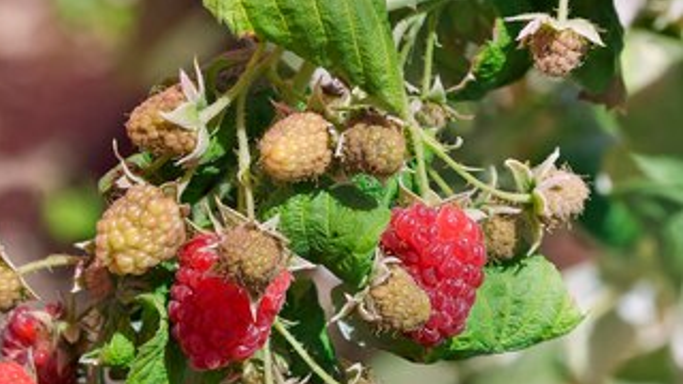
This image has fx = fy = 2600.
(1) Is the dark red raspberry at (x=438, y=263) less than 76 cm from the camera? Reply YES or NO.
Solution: YES
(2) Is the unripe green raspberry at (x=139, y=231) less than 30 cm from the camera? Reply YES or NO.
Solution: NO
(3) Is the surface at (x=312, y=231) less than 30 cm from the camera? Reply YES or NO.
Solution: NO
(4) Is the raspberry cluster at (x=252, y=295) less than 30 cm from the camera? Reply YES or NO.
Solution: NO
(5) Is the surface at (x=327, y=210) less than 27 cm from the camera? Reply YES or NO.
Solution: NO
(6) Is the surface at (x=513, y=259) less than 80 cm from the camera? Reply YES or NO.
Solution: YES
